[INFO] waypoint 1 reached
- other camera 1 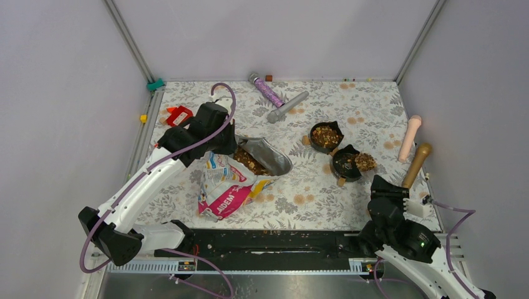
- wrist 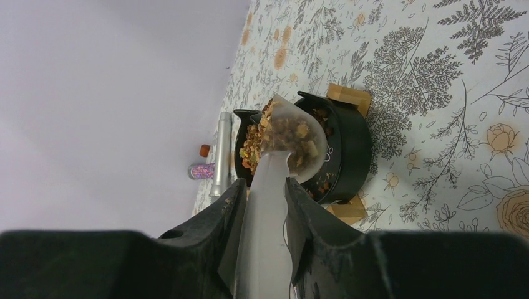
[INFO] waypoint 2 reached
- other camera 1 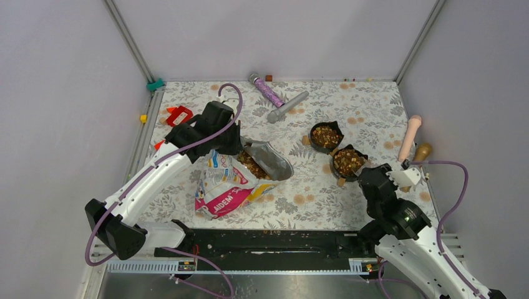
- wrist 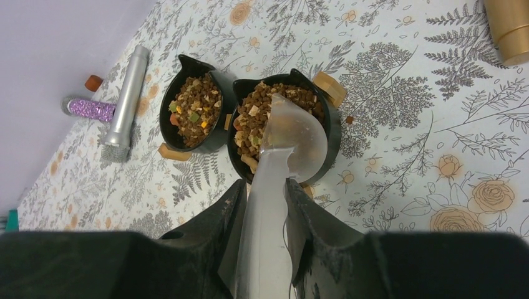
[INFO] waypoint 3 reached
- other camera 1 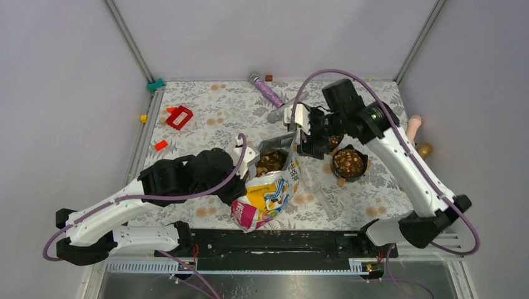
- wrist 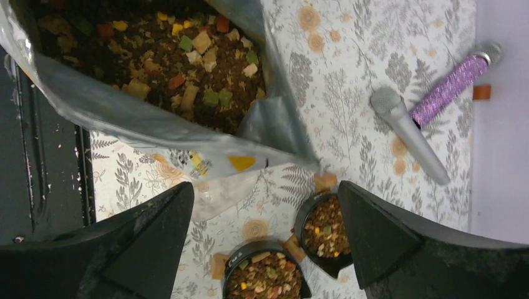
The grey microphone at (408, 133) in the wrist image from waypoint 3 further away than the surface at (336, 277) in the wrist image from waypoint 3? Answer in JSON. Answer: {"value": true}
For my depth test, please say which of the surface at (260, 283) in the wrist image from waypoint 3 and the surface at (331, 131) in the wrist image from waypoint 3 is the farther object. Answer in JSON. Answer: {"value": "surface at (331, 131) in the wrist image from waypoint 3"}
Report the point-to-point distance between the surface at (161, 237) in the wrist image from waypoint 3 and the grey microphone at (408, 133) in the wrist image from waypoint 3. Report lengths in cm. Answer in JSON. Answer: {"value_cm": 48.3}
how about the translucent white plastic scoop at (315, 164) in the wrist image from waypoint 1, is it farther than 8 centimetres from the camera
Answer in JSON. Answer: {"value": true}
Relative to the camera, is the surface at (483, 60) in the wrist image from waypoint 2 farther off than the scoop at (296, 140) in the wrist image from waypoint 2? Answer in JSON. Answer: {"value": true}
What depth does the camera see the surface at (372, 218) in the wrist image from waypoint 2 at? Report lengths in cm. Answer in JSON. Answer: {"value_cm": 27.4}
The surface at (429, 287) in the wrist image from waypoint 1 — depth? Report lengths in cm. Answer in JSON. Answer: {"value_cm": 2.9}
